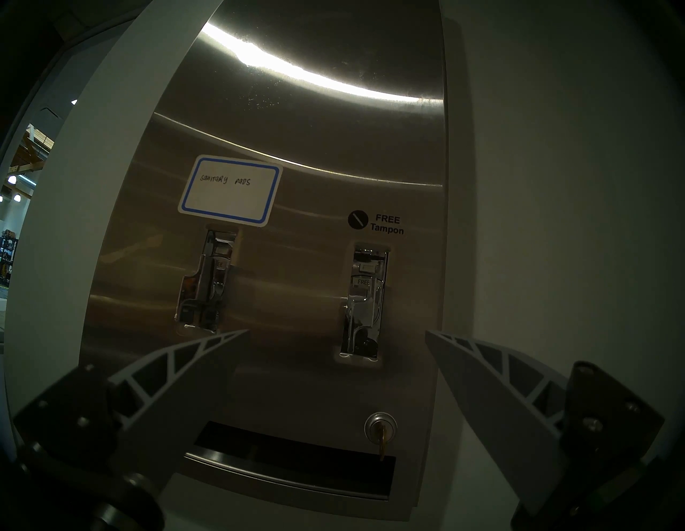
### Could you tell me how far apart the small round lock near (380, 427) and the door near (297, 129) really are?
From the small round lock near (380, 427) to the door near (297, 129) it is 25.1 cm.

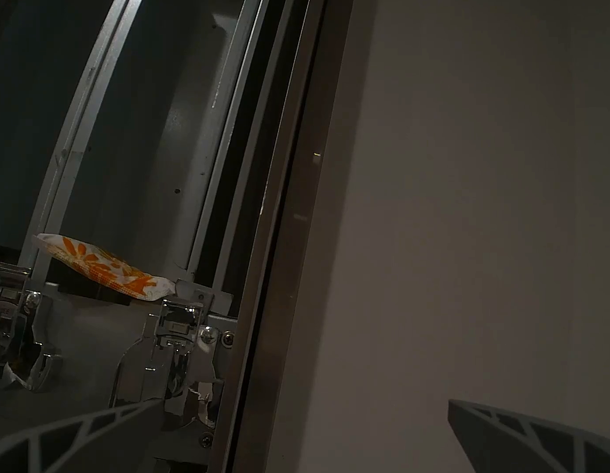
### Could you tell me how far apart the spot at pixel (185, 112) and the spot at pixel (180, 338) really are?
From the spot at pixel (185, 112) to the spot at pixel (180, 338) it is 24.9 cm.

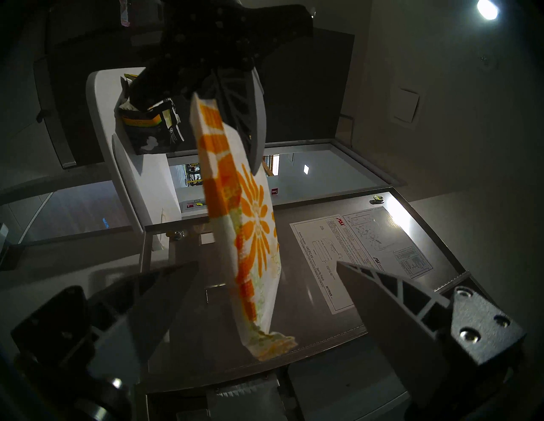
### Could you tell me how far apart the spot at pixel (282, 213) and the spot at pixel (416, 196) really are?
From the spot at pixel (282, 213) to the spot at pixel (416, 196) it is 128.8 cm.

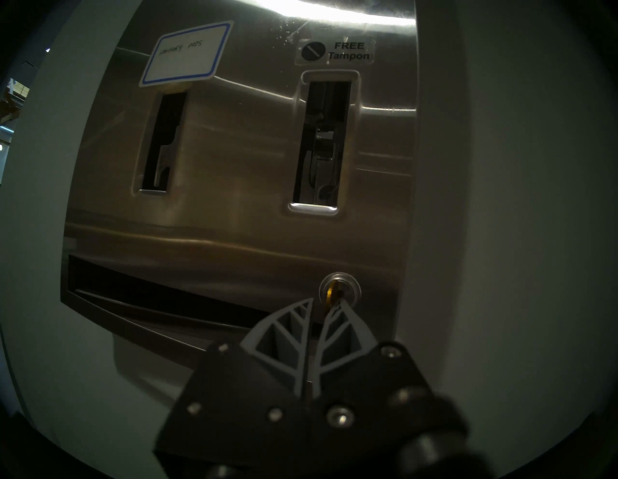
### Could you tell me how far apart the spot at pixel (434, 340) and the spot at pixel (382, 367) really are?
From the spot at pixel (434, 340) to the spot at pixel (382, 367) it is 23.4 cm.

